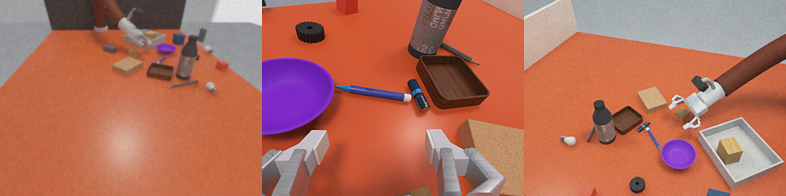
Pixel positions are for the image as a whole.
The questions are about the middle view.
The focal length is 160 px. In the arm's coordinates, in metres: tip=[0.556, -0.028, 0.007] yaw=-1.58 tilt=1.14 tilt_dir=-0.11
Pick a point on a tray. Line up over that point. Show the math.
Tray: pixel (450, 81)
Spot straight below the gripper: (370, 160)
Gap right in the image ≈ 0.120 m
Gap up in the image ≈ 0.130 m
Image right, in the arm's axes = (cos(yaw), sin(yaw)) = (cos(-1.58), sin(-1.58)) = (-0.009, -1.000)
Image up, in the arm's axes = (-sin(yaw), cos(yaw)) = (1.000, -0.009)
Move = gap right · image right + gap up · image up = 0.120 · (-0.009, -1.000) + 0.130 · (1.000, -0.009) = (0.129, -0.121) m
New position = tip + move = (0.556, -0.028) + (0.129, -0.121) = (0.685, -0.149) m
Length of the move = √(0.129² + (-0.121)²) = 0.177 m
Lined up before moving (within 0.02 m)? 0.177 ≥ 0.02, so no
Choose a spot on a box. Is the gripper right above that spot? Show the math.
Box: pixel (498, 151)
Spot straight below the gripper: (370, 160)
Gap right in the image ≈ 0.129 m
Gap up in the image ≈ 0.008 m
Image right, in the arm's axes = (cos(yaw), sin(yaw)) = (cos(-1.58), sin(-1.58)) = (-0.009, -1.000)
Image up, in the arm's axes = (-sin(yaw), cos(yaw)) = (1.000, -0.009)
Move = gap right · image right + gap up · image up = 0.129 · (-0.009, -1.000) + 0.008 · (1.000, -0.009) = (0.007, -0.129) m
New position = tip + move = (0.556, -0.028) + (0.007, -0.129) = (0.563, -0.157) m
Length of the move = √(0.007² + (-0.129)²) = 0.129 m
Lined up (within 0.02 m)? 0.129 ≥ 0.02, so no
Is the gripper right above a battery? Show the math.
Battery: pixel (418, 96)
Spot straight below the gripper: (370, 160)
Gap right in the image ≈ 0.055 m
Gap up in the image ≈ 0.082 m
Image right, in the arm's axes = (cos(yaw), sin(yaw)) = (cos(-1.58), sin(-1.58)) = (-0.009, -1.000)
Image up, in the arm's axes = (-sin(yaw), cos(yaw)) = (1.000, -0.009)
Move = gap right · image right + gap up · image up = 0.055 · (-0.009, -1.000) + 0.082 · (1.000, -0.009) = (0.082, -0.056) m
New position = tip + move = (0.556, -0.028) + (0.082, -0.056) = (0.638, -0.084) m
Length of the move = √(0.082² + (-0.056)²) = 0.099 m
Lined up (within 0.02 m)? 0.099 ≥ 0.02, so no
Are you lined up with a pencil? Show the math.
Pencil: pixel (458, 53)
Spot straight below the gripper: (370, 160)
Gap right in the image ≈ 0.155 m
Gap up in the image ≈ 0.212 m
Image right, in the arm's axes = (cos(yaw), sin(yaw)) = (cos(-1.58), sin(-1.58)) = (-0.009, -1.000)
Image up, in the arm's axes = (-sin(yaw), cos(yaw)) = (1.000, -0.009)
Move = gap right · image right + gap up · image up = 0.155 · (-0.009, -1.000) + 0.212 · (1.000, -0.009) = (0.211, -0.157) m
New position = tip + move = (0.556, -0.028) + (0.211, -0.157) = (0.767, -0.185) m
Length of the move = √(0.211² + (-0.157)²) = 0.263 m
Lined up (within 0.02 m)? 0.263 ≥ 0.02, so no
